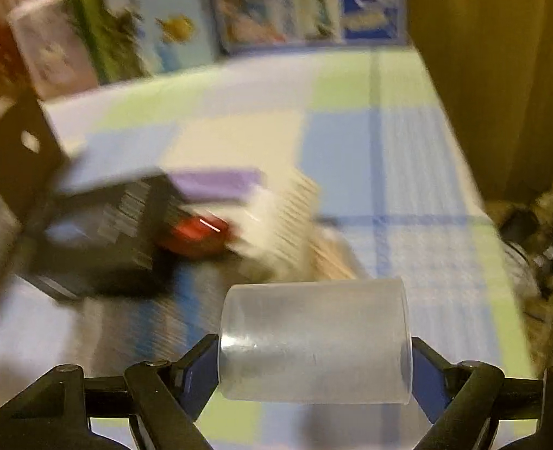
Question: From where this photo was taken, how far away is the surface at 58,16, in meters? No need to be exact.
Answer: 0.51 meters

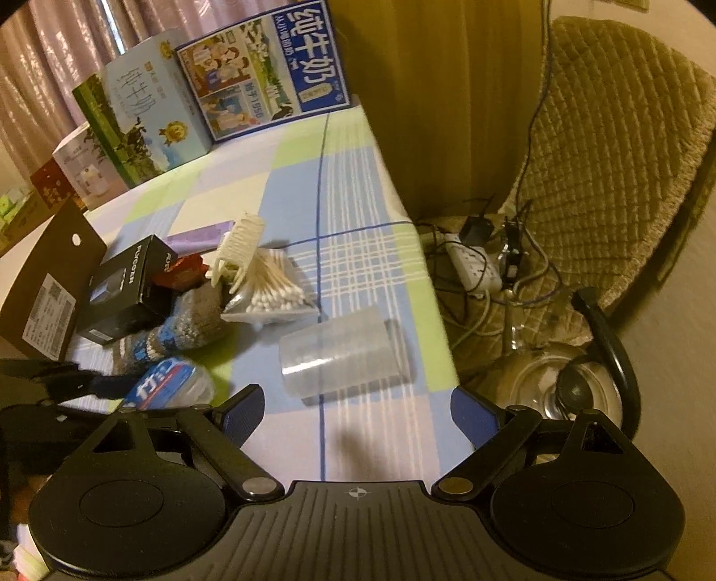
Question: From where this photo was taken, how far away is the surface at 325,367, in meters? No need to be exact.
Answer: 0.22 meters

